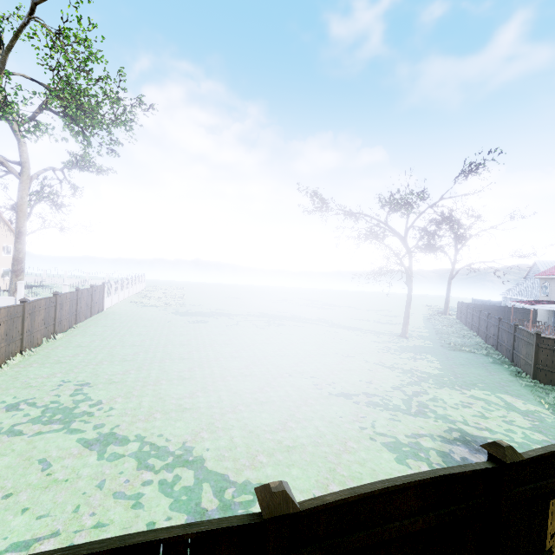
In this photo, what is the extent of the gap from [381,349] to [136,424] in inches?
603

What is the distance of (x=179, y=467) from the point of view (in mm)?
6238

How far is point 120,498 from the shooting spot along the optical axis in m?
5.32

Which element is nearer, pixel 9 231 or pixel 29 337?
pixel 29 337

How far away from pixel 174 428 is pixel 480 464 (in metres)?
7.14

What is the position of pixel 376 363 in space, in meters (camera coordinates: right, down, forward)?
(5.38, 4.67, 15.02)

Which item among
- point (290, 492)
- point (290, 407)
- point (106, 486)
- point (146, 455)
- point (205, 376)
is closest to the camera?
point (290, 492)

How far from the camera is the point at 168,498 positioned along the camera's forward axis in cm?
541

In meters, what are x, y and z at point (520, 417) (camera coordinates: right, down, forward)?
(8.67, 4.99, 9.89)

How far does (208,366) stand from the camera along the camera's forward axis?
42.0 feet

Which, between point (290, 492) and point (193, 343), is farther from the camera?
point (193, 343)

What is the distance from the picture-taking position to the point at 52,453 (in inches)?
253

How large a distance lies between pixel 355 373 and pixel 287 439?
6.63 meters

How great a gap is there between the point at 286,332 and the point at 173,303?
18604 millimetres

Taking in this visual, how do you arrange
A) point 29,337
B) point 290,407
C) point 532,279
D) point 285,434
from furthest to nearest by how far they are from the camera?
point 532,279, point 29,337, point 290,407, point 285,434

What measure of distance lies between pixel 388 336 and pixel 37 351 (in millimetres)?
23022

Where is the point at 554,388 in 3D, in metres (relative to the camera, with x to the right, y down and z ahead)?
(12.73, 5.12, 12.75)

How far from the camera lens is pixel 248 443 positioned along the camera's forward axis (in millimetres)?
7293

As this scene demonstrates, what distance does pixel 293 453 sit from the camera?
7.04 m

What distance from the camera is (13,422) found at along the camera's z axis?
7469 mm

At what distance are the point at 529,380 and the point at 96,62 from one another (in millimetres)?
37470

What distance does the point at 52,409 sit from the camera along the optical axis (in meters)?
8.23
